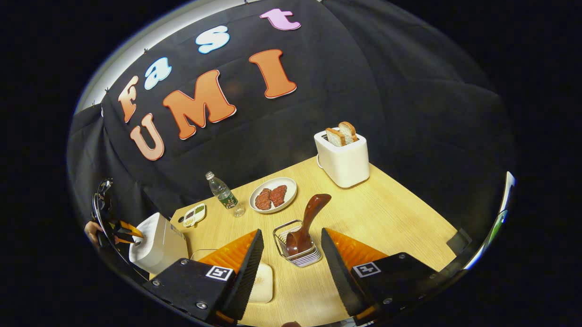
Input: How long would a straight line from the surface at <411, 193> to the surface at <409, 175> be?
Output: I get 48 centimetres.
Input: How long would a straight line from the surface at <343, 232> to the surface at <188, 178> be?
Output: I get 93 centimetres.
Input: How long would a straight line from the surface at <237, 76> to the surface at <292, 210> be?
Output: I get 75 centimetres.
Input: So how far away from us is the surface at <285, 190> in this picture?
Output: Looks like 59 centimetres.
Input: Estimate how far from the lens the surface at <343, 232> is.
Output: 33 centimetres, roughly.
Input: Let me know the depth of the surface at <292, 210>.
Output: About 48 centimetres from the camera.
